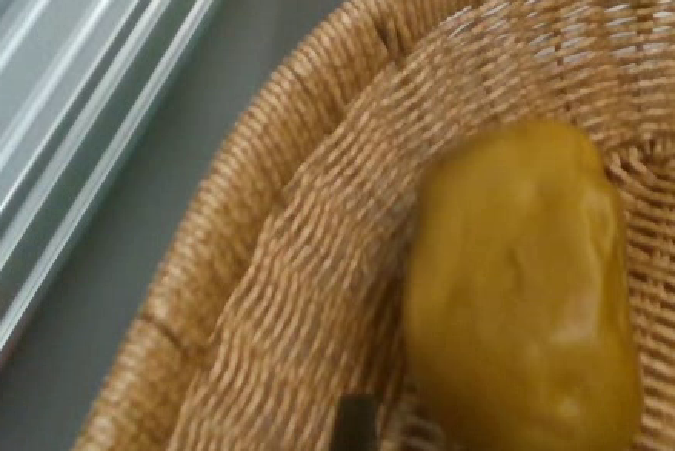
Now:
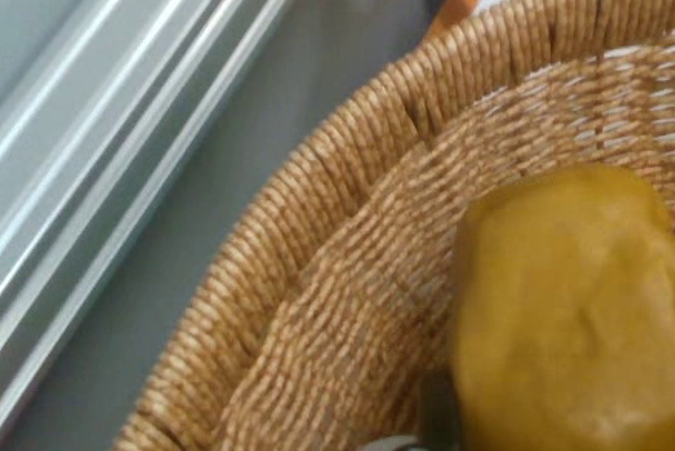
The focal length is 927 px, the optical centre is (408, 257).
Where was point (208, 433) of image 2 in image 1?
[206, 337]
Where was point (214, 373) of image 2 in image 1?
[209, 281]
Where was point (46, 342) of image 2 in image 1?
[33, 284]
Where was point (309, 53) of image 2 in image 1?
out of view
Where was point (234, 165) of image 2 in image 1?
[204, 111]
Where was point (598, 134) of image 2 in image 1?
[558, 51]
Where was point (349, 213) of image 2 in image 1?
[328, 130]
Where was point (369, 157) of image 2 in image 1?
[344, 77]
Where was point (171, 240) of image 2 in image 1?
[146, 186]
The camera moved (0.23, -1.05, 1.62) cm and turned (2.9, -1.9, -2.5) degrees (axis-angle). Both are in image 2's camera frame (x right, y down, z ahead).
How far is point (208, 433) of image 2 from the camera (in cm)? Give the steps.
In image 1: (206, 337)
Lens distortion: small
Corrected for the turn = (206, 337) rotated by (-2.9, 1.9, 2.5) degrees = (233, 376)
Parallax in y = 376 - 433 = -57 px
Pixels from centre = 376 - 257 = 119 px
Depth = (focal length × move down - pixels from centre × move ahead) / parallax = (927 × (-1.05) - 119 × 1.62) / (-57) = (-973.35 - 192.78) / (-57) = -1166.13 / (-57) = 20.5 cm
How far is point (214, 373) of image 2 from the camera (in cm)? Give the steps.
In image 1: (209, 281)
Lens distortion: small
Corrected for the turn = (209, 281) rotated by (-2.9, 1.9, 2.5) degrees = (239, 320)
Parallax in y = 320 - 373 = -53 px
Pixels from centre = 320 - 257 = 63 px
Depth = (focal length × move down - pixels from centre × move ahead) / parallax = (927 × (-1.05) - 63 × 1.62) / (-53) = (-973.35 - 102.06) / (-53) = -1075.41 / (-53) = 20.3 cm
